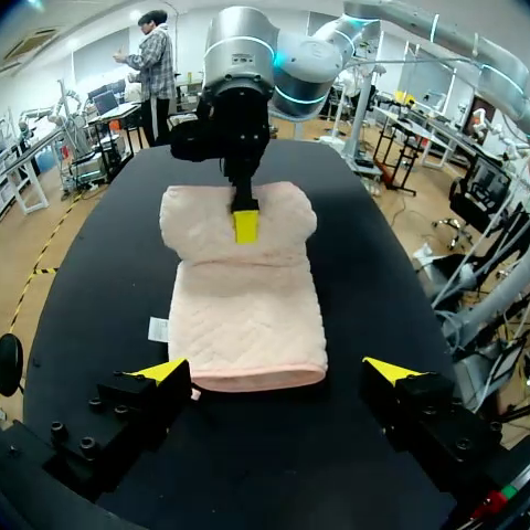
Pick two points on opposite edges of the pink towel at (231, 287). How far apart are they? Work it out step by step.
Physical span ≈ 17.1 cm
Edges: (173, 291), (311, 282)
Apparent span = √((311 − 173)² + (291 − 282)²) = 138 px
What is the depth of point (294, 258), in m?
0.308
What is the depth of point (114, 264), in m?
0.328
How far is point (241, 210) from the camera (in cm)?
24.1
